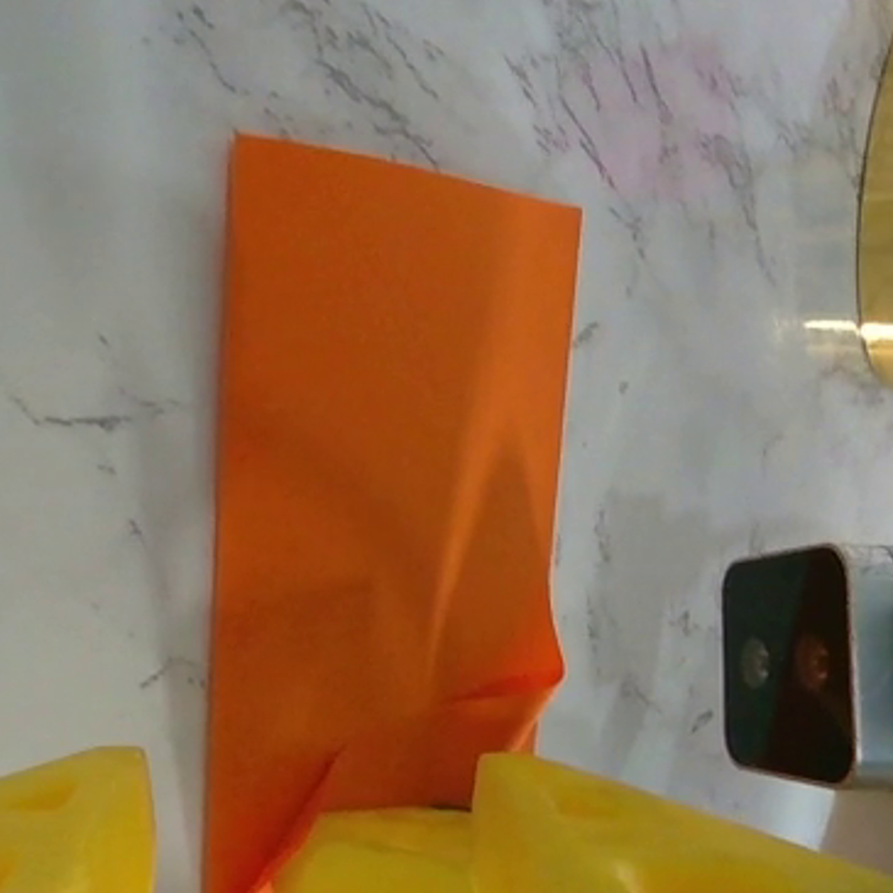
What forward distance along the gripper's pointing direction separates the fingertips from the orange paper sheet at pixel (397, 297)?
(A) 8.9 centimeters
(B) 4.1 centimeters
A
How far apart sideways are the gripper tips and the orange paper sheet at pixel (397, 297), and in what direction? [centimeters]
1.3 centimeters to the right
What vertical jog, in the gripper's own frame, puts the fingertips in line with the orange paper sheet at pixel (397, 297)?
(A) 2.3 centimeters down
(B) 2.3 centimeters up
B
